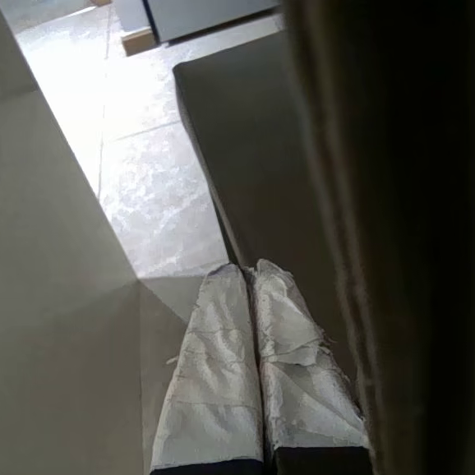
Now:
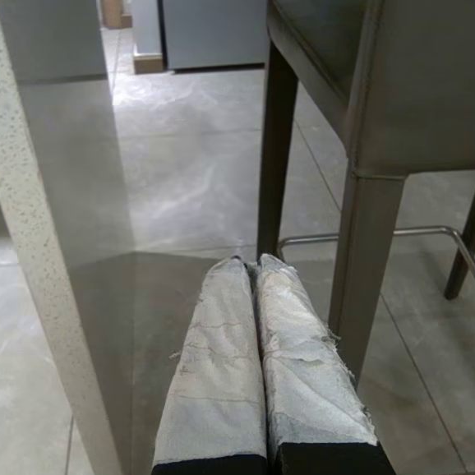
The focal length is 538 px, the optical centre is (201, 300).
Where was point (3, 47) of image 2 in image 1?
out of view
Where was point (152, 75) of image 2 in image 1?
[145, 52]
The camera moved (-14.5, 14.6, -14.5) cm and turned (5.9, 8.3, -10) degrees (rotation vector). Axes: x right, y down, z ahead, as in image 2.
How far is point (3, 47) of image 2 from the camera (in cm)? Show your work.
Match in image 1: out of view, so can't triangulate
Depth by eye ≈ 36.1 cm
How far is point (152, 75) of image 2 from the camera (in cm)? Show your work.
Match in image 1: (145, 52)
Lens distortion: small
Without the rotation = (145, 52) rotated by (-5.9, -8.3, 10) degrees = (108, 100)
Parallax in x = 108 − 152 = -44 px
Pixels from centre = 108 − 201 = -93 px
Depth = (focal length × move right − pixels from centre × move ahead) / parallax = (538 × (-14.5) − (-93) × (-14.5)) / (-44) = (-7801 − 1348.5) / (-44) = -9149.5 / (-44) = 207.9 cm
